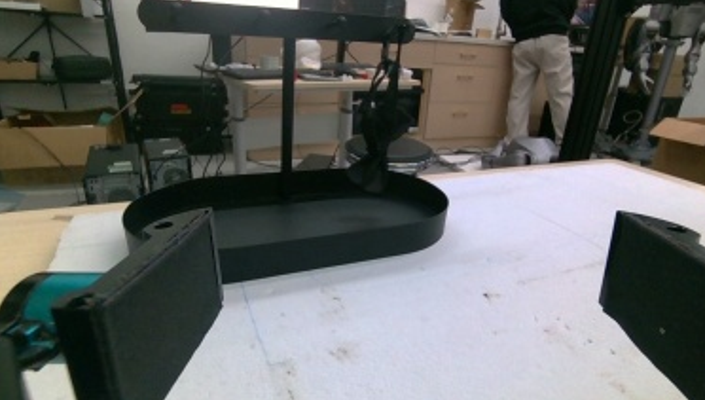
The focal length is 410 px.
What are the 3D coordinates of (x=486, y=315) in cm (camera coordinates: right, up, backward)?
(9.6, -8.3, -29.1)

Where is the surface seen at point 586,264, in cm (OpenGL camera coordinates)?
(21.3, -5.9, -36.4)

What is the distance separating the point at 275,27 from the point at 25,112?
271.4 centimetres

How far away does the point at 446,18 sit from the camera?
3.190 m

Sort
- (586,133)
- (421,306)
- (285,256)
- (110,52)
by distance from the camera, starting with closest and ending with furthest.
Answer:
(421,306) < (285,256) < (586,133) < (110,52)

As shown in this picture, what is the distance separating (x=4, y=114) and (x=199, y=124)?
1.195 m

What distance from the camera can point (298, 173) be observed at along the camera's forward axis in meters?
0.460

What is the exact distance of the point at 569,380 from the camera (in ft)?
0.773

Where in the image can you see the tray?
[290,234]

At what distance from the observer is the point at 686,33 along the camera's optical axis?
274.0cm

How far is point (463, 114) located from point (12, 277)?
3041 millimetres

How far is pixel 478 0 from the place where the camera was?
3067 millimetres

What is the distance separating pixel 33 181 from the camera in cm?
224.0

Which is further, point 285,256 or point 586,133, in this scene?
point 586,133

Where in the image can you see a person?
(541, 54)

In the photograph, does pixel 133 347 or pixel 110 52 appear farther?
pixel 110 52

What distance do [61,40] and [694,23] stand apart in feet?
13.825

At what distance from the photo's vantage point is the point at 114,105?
9.293 ft

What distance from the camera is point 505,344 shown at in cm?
26.4
